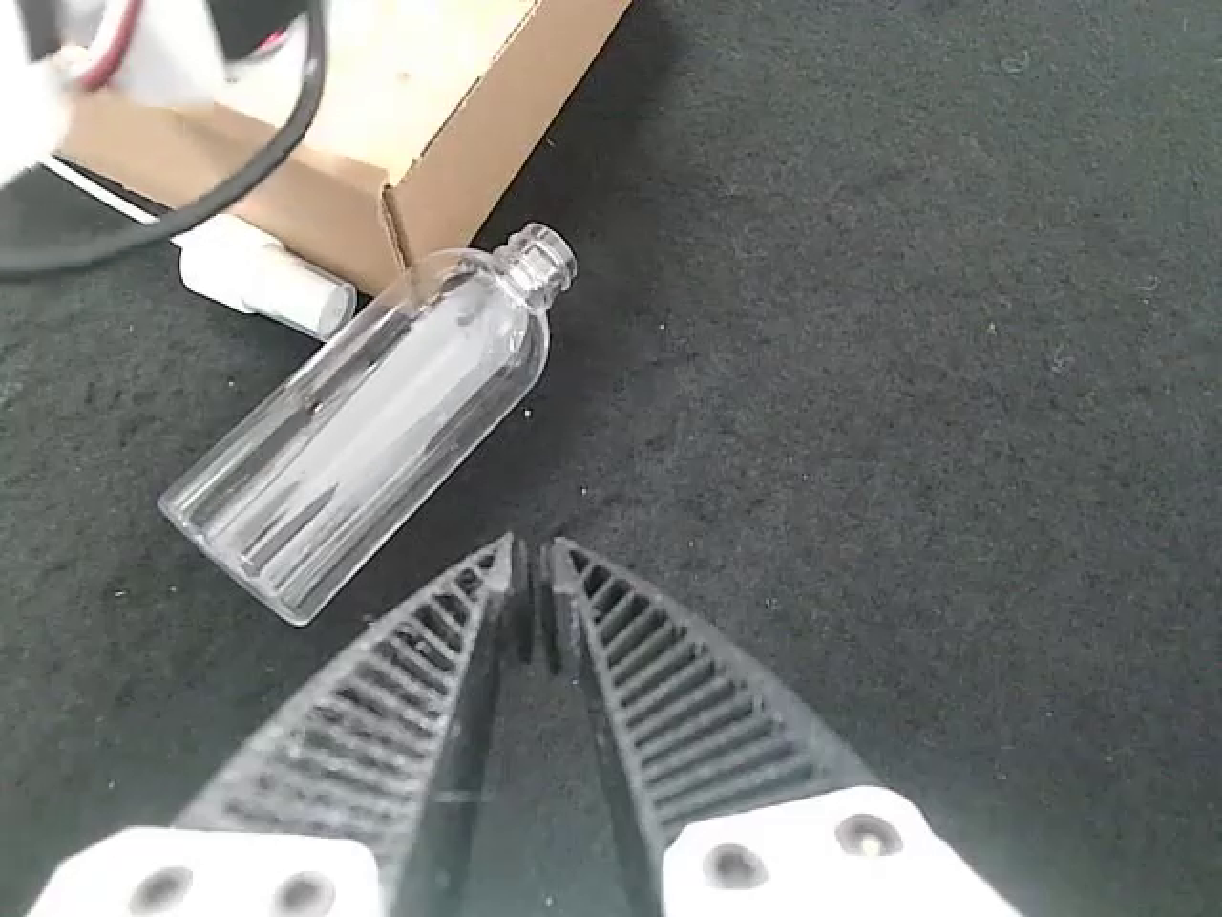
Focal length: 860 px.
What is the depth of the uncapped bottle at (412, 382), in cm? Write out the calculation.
Actual span ≈ 10.1 cm
Endpoints: (226, 569), (558, 237)
Span in pixels = √((558 - 226)² + (569 - 237)²) = 470 px
Depth = focal length × actual span / span in pixels = 860 × 10.1 / 470 = 18.5 cm
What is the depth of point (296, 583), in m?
0.170
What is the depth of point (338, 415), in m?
0.178
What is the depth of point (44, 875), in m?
0.172
